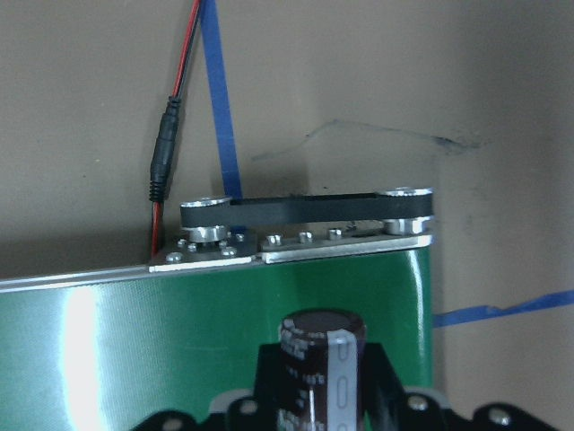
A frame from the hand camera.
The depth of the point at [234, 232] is 222 millimeters.
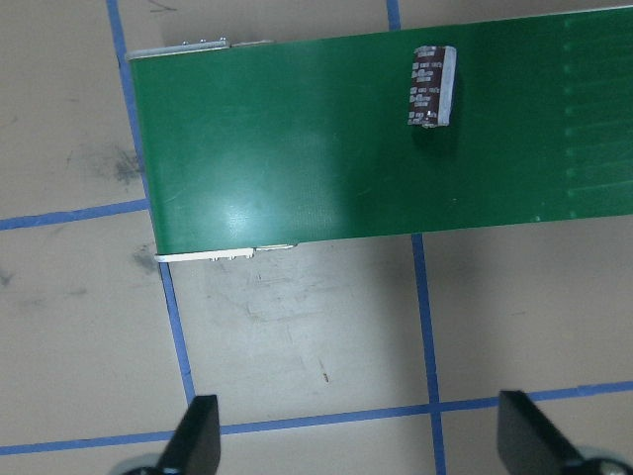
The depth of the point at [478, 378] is 446 millimeters.
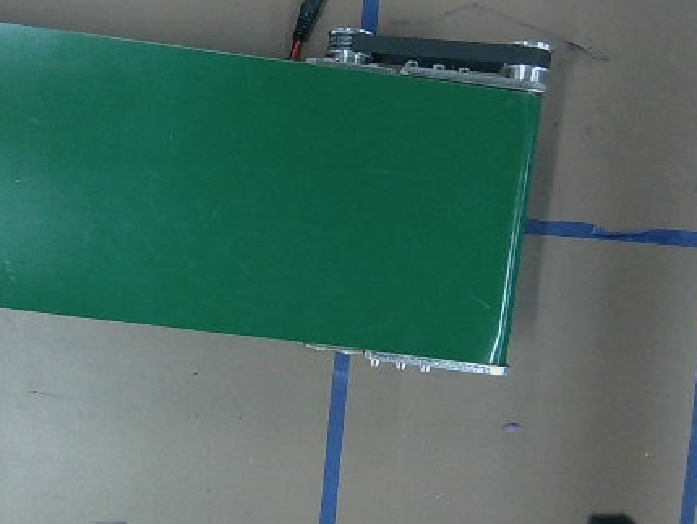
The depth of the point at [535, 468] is 498 millimeters.
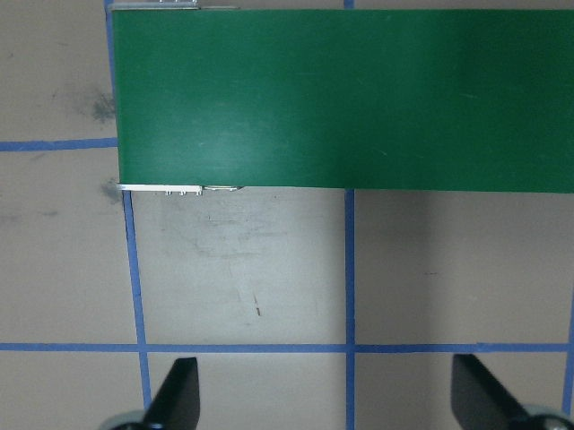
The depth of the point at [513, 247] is 438 millimeters.
